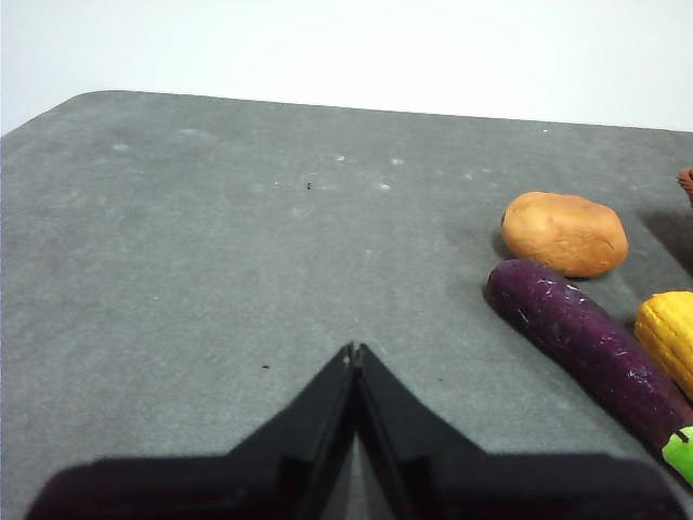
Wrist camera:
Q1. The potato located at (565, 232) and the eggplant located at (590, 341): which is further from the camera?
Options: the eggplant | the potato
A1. the potato

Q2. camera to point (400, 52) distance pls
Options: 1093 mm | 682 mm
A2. 682 mm

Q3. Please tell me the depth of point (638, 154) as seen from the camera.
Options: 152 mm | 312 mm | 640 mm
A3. 640 mm

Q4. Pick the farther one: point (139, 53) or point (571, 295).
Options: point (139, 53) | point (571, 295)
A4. point (139, 53)

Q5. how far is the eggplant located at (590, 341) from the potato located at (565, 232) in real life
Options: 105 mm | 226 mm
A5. 105 mm

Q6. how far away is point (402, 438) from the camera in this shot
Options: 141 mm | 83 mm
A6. 83 mm

